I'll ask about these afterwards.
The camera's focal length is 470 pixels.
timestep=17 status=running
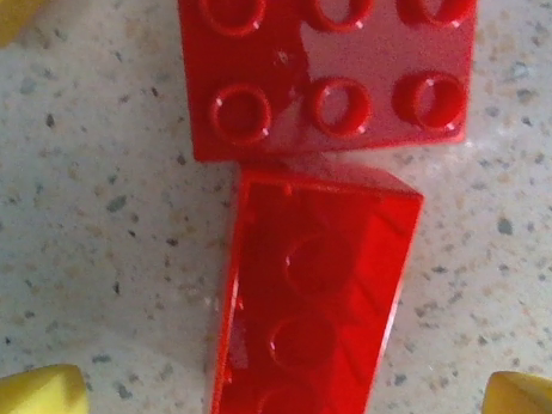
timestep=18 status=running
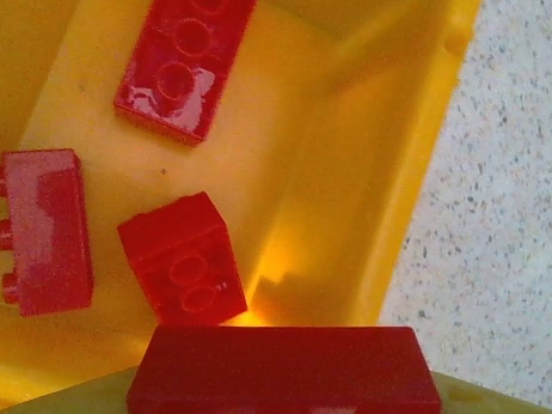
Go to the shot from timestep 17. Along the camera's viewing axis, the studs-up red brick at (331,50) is 3 in out.
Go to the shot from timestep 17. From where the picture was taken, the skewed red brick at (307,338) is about 4 in away.
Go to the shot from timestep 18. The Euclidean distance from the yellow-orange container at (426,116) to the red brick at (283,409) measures 3 in.
